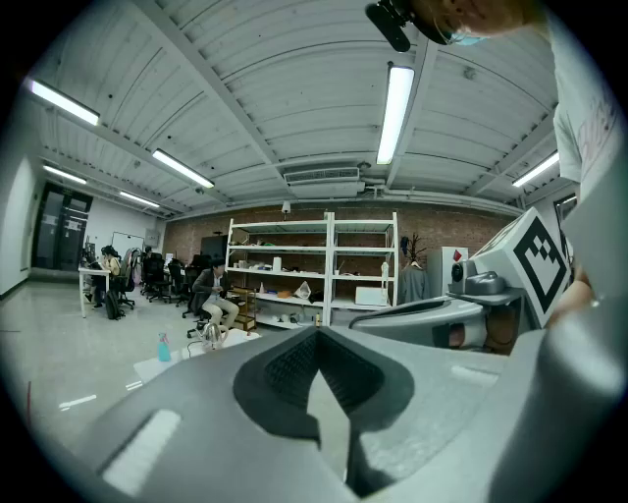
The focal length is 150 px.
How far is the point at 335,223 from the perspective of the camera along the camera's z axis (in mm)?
2215

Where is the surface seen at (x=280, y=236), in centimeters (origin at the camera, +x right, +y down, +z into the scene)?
(-76.1, -33.4, 307.6)

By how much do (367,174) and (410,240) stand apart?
1.437 meters

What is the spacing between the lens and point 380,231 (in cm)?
257.5

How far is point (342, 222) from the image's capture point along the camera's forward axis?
86.16 inches

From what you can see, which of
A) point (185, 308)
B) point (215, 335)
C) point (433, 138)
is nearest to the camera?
point (215, 335)

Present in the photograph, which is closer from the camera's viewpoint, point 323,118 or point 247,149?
point 323,118

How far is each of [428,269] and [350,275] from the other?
1495 mm

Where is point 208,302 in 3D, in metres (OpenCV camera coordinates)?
(-1.470, 0.686, 1.711)

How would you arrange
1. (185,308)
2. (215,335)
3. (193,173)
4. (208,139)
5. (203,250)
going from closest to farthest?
(215,335), (208,139), (193,173), (185,308), (203,250)

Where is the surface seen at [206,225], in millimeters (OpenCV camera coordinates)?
(-3242, -787, 3774)

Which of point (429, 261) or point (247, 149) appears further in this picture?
point (429, 261)

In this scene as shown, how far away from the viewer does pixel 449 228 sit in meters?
2.360

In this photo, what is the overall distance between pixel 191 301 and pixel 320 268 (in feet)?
7.122

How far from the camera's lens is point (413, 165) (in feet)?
6.663

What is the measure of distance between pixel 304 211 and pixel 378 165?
167.8 centimetres

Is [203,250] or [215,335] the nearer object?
[215,335]

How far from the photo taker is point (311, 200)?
288.3cm

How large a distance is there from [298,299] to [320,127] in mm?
2479

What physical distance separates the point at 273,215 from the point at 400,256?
2.763 meters

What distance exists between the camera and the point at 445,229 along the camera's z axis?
238.0 centimetres

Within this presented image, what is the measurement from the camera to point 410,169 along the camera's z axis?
2145 mm

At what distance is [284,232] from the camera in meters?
3.041
